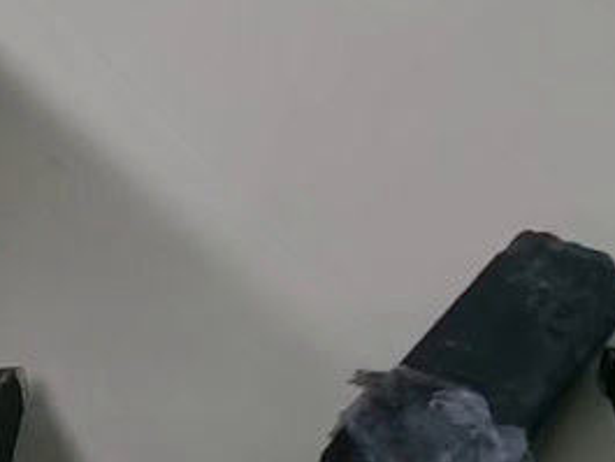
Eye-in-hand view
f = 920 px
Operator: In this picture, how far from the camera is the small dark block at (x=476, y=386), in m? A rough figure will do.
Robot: About 0.09 m
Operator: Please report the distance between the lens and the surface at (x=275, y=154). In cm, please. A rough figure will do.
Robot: About 12 cm
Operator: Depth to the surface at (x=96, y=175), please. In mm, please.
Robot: About 118 mm
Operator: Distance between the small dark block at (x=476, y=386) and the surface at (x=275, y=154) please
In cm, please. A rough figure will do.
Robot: About 4 cm
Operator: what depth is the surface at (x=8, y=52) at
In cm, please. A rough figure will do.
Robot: About 13 cm
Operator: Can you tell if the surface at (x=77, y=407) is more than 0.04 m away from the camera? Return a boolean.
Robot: True
